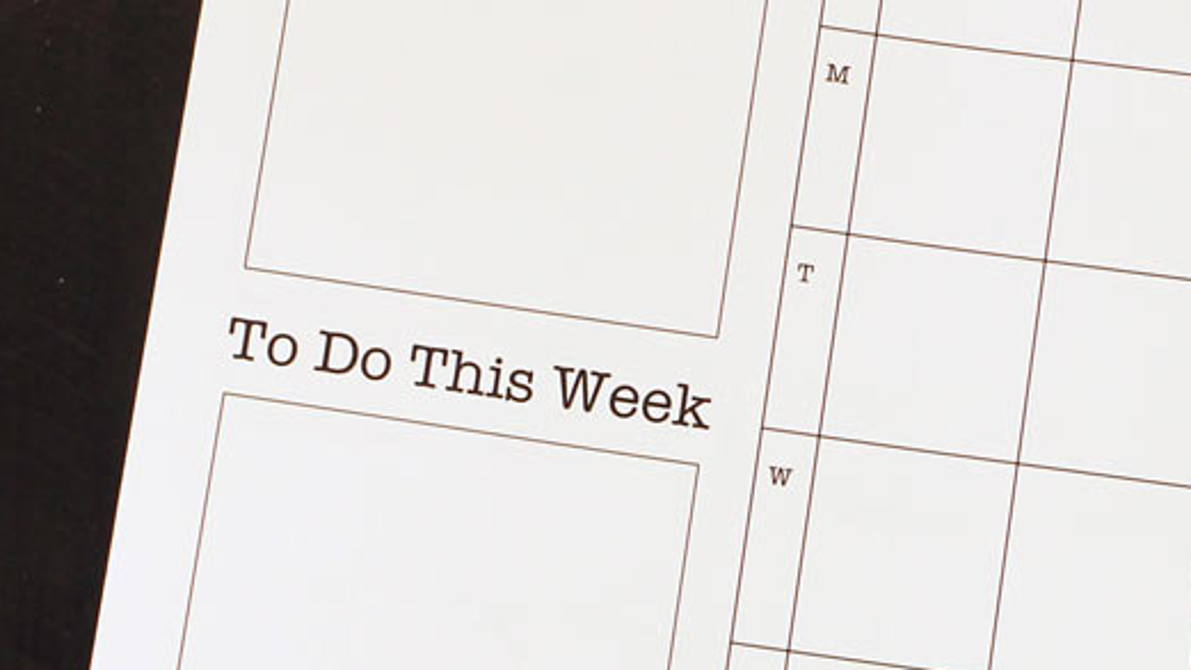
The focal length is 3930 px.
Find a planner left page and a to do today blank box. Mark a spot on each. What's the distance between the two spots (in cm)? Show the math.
Planner left page: at (773, 501), depth ≈ 66.1 cm
To do today blank box: at (510, 65), depth ≈ 66.5 cm
Gap in the image plane ≈ 8.6 cm
Depth gap = 66.5 - 66.1 = 0.4 cm
Total distance = sqrt(gap in the image plane^2 + depth gap^2) = sqrt(8.6^2 + 0.4^2) = 8.6 cm
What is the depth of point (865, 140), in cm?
66.7
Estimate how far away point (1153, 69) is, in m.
0.670
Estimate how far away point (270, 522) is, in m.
0.656
